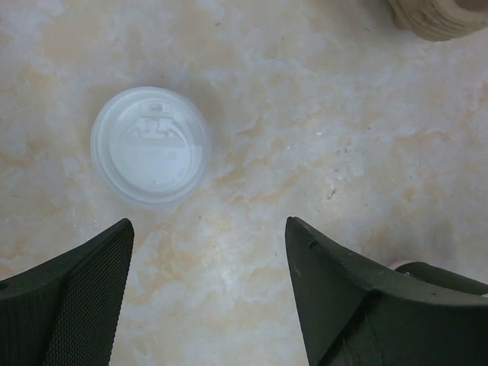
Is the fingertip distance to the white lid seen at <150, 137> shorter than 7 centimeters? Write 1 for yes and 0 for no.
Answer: 0
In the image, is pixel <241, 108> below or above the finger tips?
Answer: above
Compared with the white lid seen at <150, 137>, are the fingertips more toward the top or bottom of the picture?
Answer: bottom
